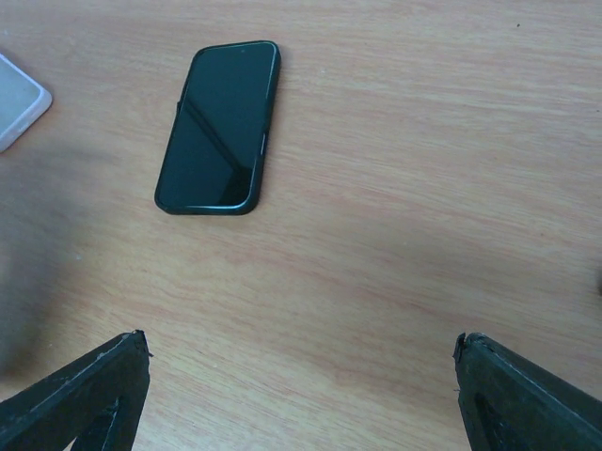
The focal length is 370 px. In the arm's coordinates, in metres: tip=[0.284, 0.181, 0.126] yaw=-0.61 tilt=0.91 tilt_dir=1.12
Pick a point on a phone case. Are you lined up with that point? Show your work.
Phone case: at (25, 101)
Where the gripper would land if lowered straight down: (344, 377)
Error right in the image ~ -0.283 m
Error up in the image ~ 0.238 m
Image right, in the arm's axes = (cos(yaw), sin(yaw)) = (cos(-0.61), sin(-0.61)) = (0.820, -0.573)
Image up, in the arm's axes = (-sin(yaw), cos(yaw)) = (0.573, 0.820)
Move = error right * image right + error up * image up = -0.283 * (0.820, -0.573) + 0.238 * (0.573, 0.820) = (-0.096, 0.357) m
Goal = tip + move = (0.284, 0.181) + (-0.096, 0.357) = (0.188, 0.538) m
Distance to move = sqrt((-0.096)**2 + 0.357**2) = 0.370 m
Lined up (within 0.02 m)? 0.370 >= 0.02, so no
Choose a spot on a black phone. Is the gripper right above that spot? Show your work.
Black phone: at (212, 171)
Where the gripper would land if lowered straight down: (344, 377)
Error right in the image ~ -0.084 m
Error up in the image ~ 0.132 m
Image right, in the arm's axes = (cos(yaw), sin(yaw)) = (cos(-0.61), sin(-0.61)) = (0.820, -0.573)
Image up, in the arm's axes = (-sin(yaw), cos(yaw)) = (0.573, 0.820)
Move = error right * image right + error up * image up = -0.084 * (0.820, -0.573) + 0.132 * (0.573, 0.820) = (0.007, 0.156) m
Goal = tip + move = (0.284, 0.181) + (0.007, 0.156) = (0.291, 0.337) m
Distance to move = sqrt(0.007**2 + 0.156**2) = 0.156 m
Lined up (within 0.02 m)? 0.156 >= 0.02, so no
